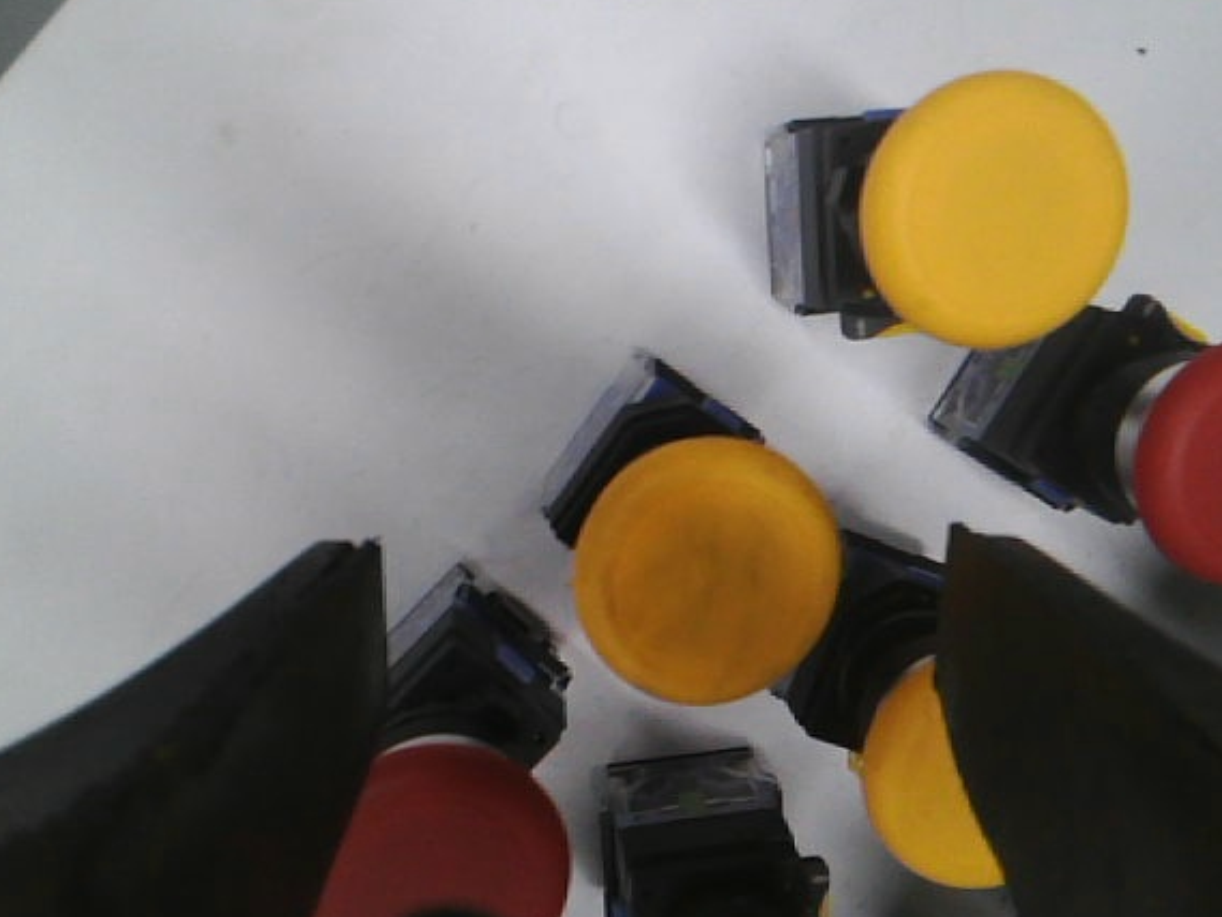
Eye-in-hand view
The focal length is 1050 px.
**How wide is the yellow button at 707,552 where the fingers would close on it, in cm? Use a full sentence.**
The estimated width of the yellow button at 707,552 is 3.8 cm.

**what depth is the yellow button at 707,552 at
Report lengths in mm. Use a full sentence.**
The distance from the camera to the yellow button at 707,552 is 146 mm.

